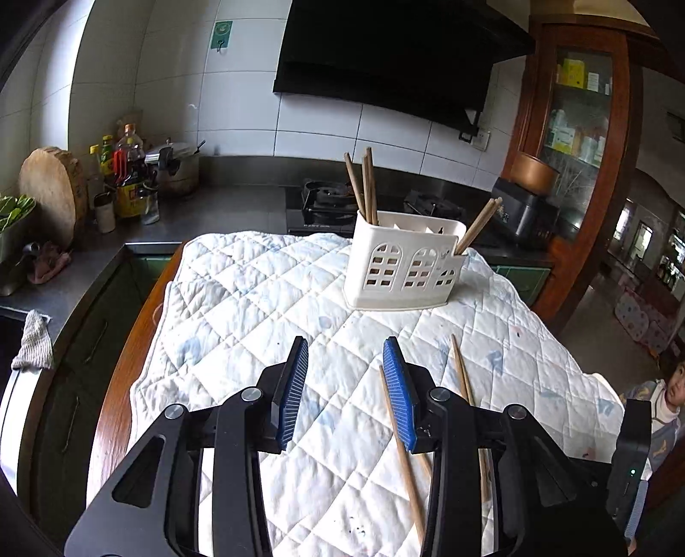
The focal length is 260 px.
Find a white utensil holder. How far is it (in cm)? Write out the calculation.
Location: (403, 268)
Edge pixels: (400, 309), (411, 214)
Apparent span = √((411 - 400)² + (309 - 214)²) = 96 px
Real span ≈ 15.5 cm
Depth = focal length · real span / apparent span = 260 · 15.5 / 96 = 42.0 cm
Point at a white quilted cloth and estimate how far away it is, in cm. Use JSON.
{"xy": [243, 292], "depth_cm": 40.2}
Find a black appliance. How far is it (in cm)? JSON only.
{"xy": [524, 217], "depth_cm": 85.6}
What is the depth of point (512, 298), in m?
0.526
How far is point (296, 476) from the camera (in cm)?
19.2
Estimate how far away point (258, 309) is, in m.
0.377
